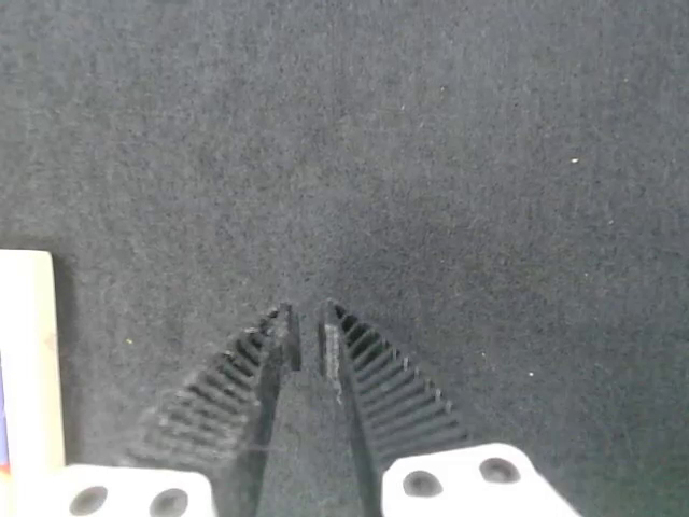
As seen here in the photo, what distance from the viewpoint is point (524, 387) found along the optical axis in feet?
0.47

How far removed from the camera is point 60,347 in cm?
14.0

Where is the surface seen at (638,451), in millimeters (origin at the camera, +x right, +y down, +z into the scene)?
(89, 59, 144)

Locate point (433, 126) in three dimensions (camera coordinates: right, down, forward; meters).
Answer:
(0.026, -0.034, 0.134)

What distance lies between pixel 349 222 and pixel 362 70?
0.135ft

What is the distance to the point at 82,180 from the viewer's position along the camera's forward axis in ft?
0.44

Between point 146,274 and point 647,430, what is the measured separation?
152 millimetres

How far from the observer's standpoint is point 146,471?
72 mm

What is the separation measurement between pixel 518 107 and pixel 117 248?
0.12 meters

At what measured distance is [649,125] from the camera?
0.13 meters

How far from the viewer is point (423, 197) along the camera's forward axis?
13.6cm

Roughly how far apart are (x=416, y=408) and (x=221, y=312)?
0.07 metres

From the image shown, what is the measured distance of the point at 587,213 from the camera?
0.14m

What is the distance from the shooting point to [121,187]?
0.14 m

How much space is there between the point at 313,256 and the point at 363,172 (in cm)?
2.7

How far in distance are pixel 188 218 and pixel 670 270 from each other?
0.14 meters

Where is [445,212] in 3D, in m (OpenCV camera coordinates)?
(0.030, -0.011, 0.137)

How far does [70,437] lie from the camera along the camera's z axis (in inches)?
5.63
